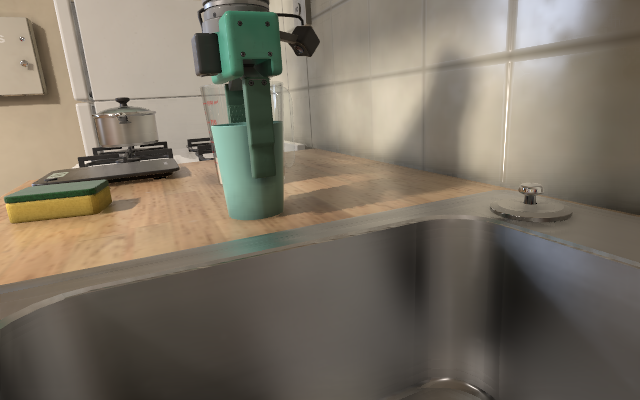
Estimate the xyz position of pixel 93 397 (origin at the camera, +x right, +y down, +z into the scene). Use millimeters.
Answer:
(-157, 137, 266)

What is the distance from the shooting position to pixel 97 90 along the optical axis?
4.807ft

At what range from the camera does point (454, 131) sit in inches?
20.84

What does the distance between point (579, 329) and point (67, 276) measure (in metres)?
0.373

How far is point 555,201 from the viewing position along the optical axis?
1.254ft

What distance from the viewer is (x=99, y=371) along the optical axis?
26.6cm

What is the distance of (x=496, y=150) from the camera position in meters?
0.470

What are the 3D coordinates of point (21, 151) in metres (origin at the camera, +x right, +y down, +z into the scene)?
(-1.582, -0.257, 2.038)

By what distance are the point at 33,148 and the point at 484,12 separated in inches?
92.75

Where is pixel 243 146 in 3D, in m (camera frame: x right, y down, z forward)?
(-0.073, -0.051, 0.369)

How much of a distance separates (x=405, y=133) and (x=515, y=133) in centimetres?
21.0

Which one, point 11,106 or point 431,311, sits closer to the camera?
point 431,311

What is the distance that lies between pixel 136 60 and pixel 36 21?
933 mm

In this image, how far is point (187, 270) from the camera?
283 mm

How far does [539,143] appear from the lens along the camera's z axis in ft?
1.366

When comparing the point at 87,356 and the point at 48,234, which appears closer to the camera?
the point at 87,356

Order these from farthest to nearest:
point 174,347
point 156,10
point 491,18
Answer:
point 156,10 > point 491,18 > point 174,347

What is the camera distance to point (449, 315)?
38.1 centimetres

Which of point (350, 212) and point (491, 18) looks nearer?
point (350, 212)

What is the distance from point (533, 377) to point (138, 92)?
63.19 inches

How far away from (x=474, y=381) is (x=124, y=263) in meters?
0.339

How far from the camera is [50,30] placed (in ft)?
6.511

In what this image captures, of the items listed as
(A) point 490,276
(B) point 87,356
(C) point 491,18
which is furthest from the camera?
(C) point 491,18
